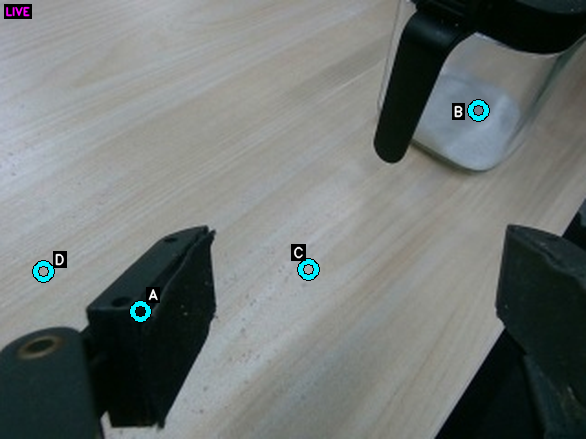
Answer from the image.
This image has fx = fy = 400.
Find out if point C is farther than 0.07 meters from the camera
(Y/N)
Y.
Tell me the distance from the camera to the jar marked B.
Close to 0.165 meters.
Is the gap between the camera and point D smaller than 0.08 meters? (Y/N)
N.
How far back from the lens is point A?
I'd say 0.066 meters.
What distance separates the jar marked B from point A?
I'd say 0.156 meters.
